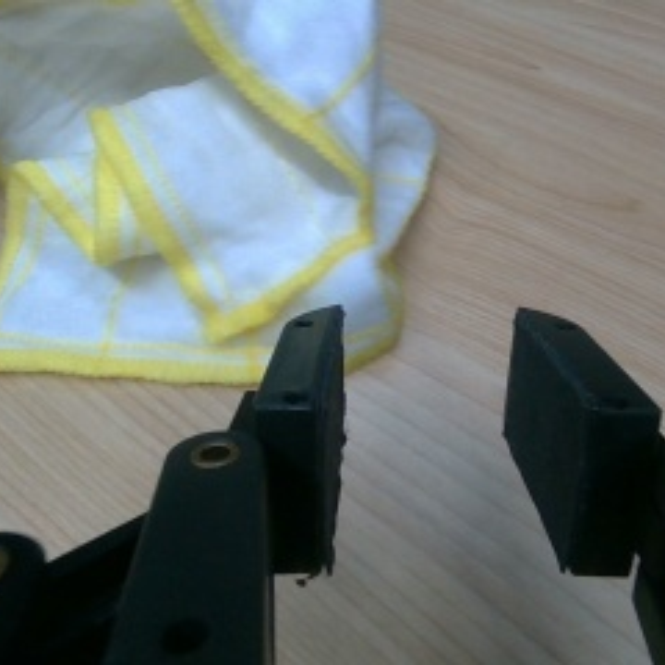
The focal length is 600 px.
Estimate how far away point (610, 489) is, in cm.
7.5
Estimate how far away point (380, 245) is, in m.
0.19
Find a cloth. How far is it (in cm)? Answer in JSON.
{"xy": [198, 178], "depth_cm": 18.0}
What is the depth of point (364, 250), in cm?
18.1
